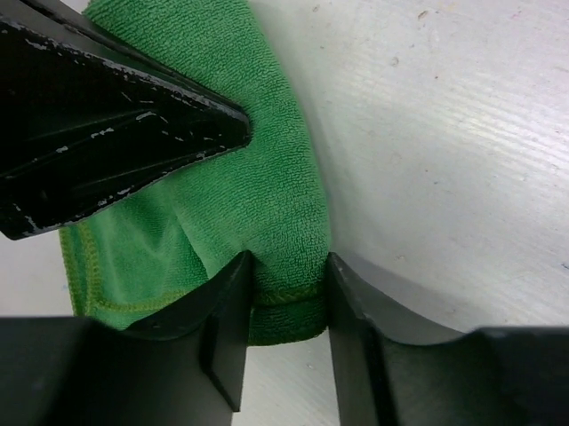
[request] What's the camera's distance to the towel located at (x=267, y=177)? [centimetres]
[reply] Somewhere near 14 cm.
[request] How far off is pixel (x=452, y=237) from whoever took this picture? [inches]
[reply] Pixel (x=452, y=237) sits about 6 in away.
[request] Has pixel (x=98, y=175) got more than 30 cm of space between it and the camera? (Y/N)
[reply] N
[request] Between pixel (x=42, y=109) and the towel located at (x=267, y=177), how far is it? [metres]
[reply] Roughly 0.08 m in a straight line.
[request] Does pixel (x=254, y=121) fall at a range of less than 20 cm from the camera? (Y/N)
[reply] Y
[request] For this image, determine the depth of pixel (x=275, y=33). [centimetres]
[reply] Pixel (x=275, y=33) sits about 16 cm away.
